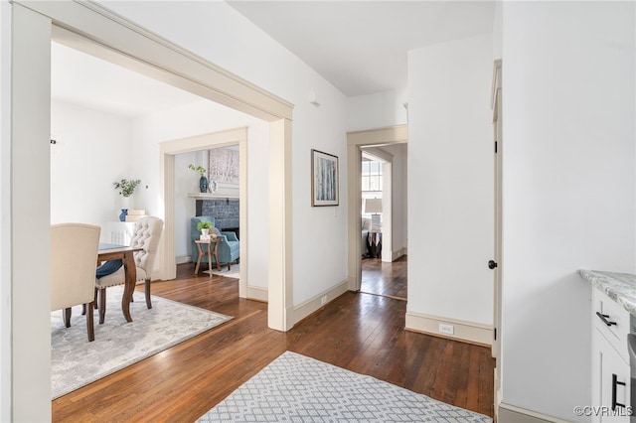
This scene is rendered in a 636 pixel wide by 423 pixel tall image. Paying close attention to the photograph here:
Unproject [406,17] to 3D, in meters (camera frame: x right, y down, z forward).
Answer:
(0.75, -1.65, 2.50)

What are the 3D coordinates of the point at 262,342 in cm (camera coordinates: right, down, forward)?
(-51, 121, 272)

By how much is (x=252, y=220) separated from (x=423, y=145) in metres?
2.38

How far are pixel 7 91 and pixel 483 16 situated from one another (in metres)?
3.16

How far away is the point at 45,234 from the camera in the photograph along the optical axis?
135cm

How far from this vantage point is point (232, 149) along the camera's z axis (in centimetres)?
704

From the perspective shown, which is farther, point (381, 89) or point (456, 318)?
point (381, 89)

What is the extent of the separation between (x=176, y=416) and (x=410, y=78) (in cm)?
339

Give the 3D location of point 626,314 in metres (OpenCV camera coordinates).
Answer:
(0.98, 0.33, 0.94)

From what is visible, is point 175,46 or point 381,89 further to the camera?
point 381,89

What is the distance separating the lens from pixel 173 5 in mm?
1916

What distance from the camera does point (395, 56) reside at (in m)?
3.15

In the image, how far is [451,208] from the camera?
9.29 ft

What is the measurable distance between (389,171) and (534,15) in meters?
5.27

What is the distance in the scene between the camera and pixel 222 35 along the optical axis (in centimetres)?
230

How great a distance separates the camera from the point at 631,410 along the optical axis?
89 centimetres

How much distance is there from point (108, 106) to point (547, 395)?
20.3ft

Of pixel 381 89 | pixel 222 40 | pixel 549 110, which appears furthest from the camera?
pixel 381 89

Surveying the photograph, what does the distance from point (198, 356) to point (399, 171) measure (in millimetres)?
6172

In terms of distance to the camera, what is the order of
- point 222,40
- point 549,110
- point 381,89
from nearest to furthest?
1. point 549,110
2. point 222,40
3. point 381,89

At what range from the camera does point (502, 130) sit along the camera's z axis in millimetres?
1553

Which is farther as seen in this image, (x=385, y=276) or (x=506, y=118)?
(x=385, y=276)

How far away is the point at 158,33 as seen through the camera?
183 centimetres
